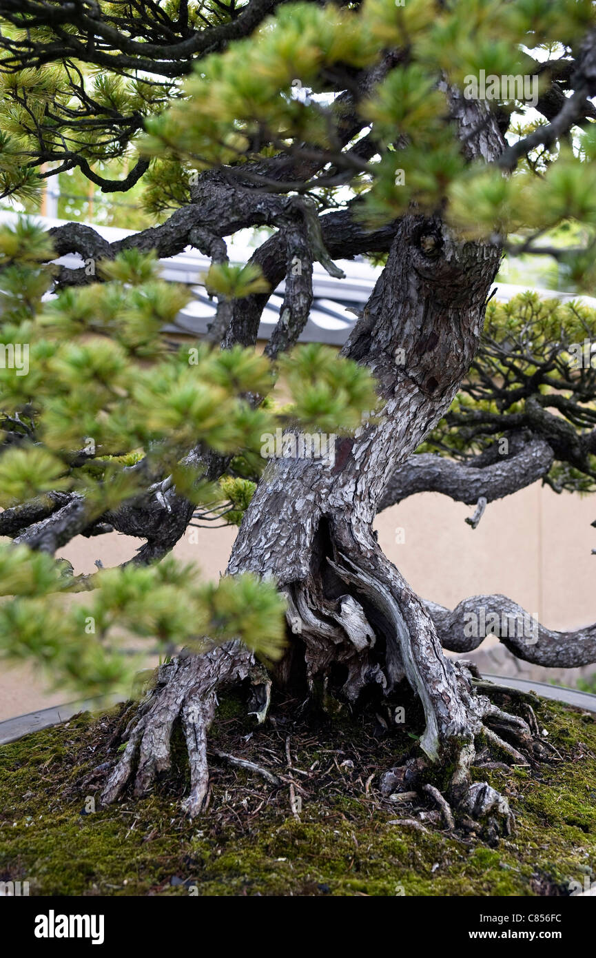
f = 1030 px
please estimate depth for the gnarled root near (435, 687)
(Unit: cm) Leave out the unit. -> 69.4
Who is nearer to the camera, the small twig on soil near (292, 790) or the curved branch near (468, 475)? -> small twig on soil
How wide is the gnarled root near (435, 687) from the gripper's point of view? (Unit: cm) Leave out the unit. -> 5.7
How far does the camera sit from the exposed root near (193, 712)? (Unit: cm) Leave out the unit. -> 68.2
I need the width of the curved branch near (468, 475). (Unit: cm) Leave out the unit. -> 3.8
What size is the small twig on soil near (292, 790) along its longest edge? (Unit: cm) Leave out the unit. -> 5.3
